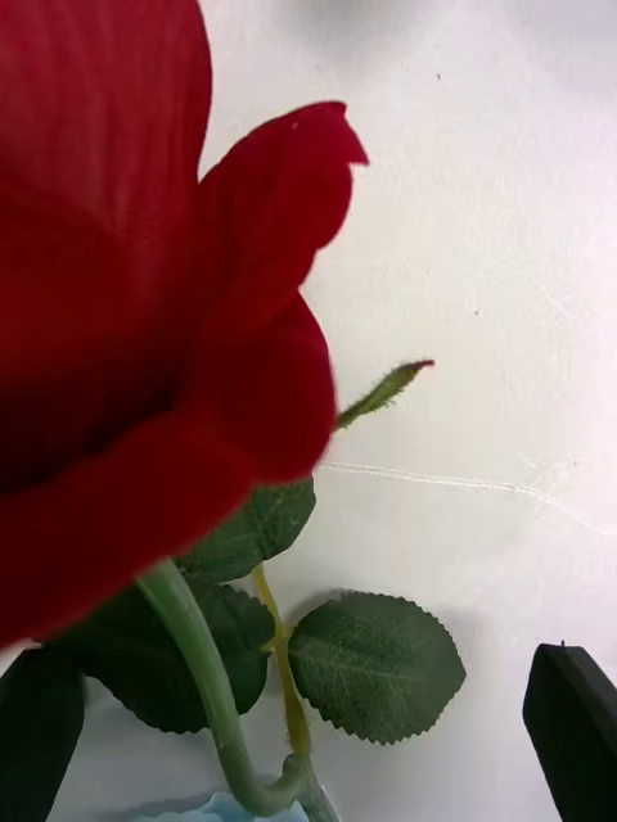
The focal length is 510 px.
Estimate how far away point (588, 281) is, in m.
0.12
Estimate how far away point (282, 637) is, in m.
0.12
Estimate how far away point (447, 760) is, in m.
0.15
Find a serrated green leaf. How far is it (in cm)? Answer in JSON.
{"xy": [375, 665], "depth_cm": 11.7}
